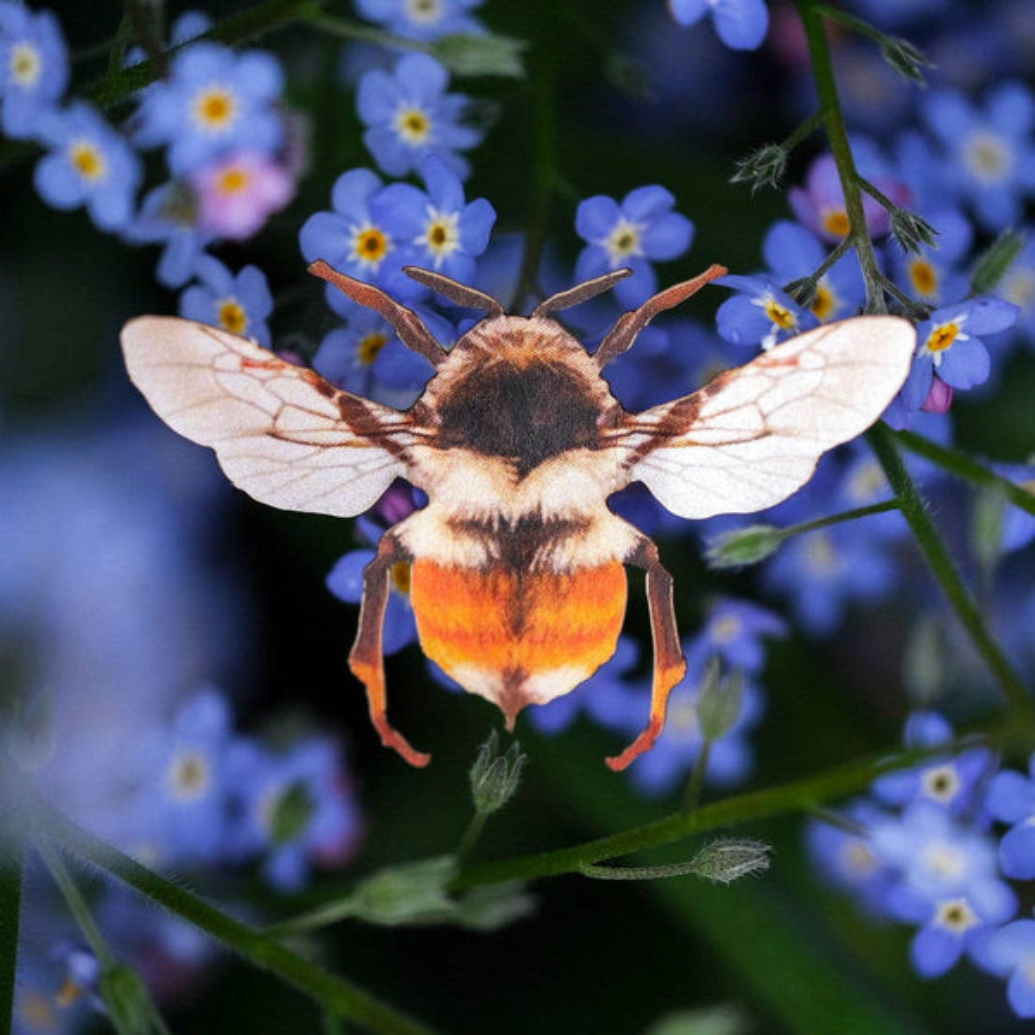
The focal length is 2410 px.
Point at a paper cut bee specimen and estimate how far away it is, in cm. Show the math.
Position in the image: (516, 470)
Edges: (144, 394), (854, 435)
Span in pixels = √((854 - 144)² + (435 - 394)²) = 711 px
True span ≈ 4.9 cm
Distance from the camera = focal length × true span / span in pixels = 2410 × 4.9 / 711 = 16.6 cm
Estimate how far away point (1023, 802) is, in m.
0.207
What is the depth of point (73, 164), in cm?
21.7
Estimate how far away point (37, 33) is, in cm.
21.0
